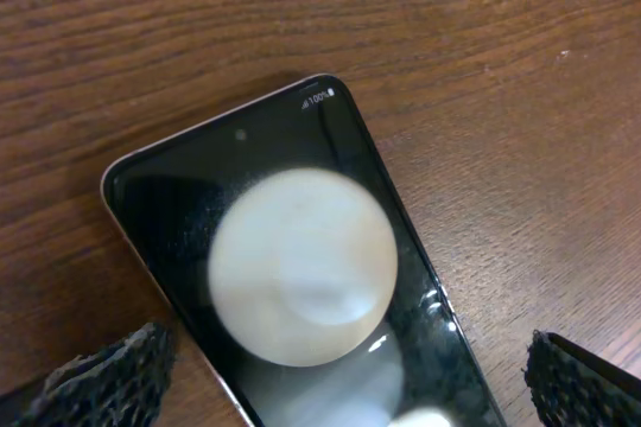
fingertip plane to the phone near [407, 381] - 1.6 cm
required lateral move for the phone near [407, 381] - right
